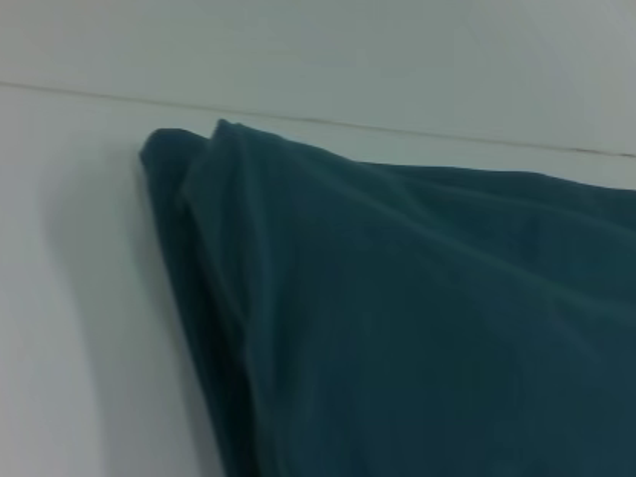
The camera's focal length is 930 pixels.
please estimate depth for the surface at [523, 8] ~22.2 inches
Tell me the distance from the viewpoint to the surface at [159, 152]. ~12.8 inches
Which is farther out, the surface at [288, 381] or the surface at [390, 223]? The surface at [390, 223]
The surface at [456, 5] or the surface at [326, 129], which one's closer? The surface at [326, 129]
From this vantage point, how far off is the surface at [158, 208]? ~12.1 inches
